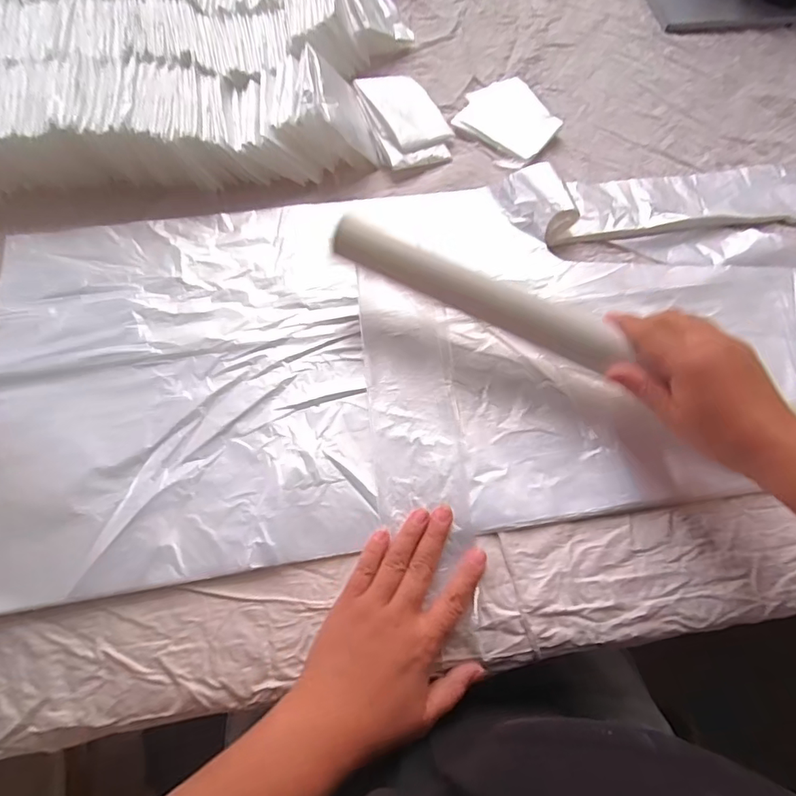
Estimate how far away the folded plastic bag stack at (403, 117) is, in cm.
50.2
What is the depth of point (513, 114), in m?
0.510
